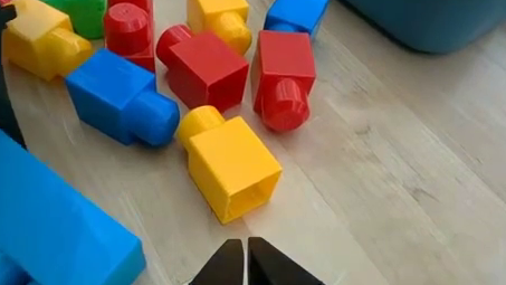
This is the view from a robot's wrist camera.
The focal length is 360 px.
If the yellow block at (218, 6) rolls and bumps the long blue block at (51, 241), does the long blue block at (51, 241) get pushed left or right as the camera sees it?
left
If the frame were rotated by one half-turn, where would the long blue block at (51, 241) sit relative to the yellow single-stud brick at (235, 169), left or right?
right
Which is safer from a crop that removes the bottom part of the photo, the yellow single-stud brick at (235, 169) or the long blue block at (51, 241)?
the yellow single-stud brick
